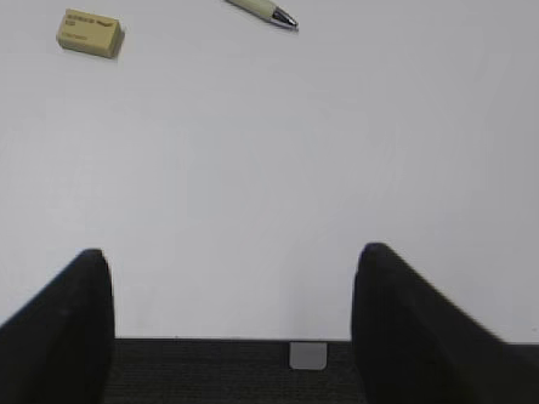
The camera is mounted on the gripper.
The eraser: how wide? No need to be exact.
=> 1 inch.
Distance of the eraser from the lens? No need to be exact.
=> 14 inches.
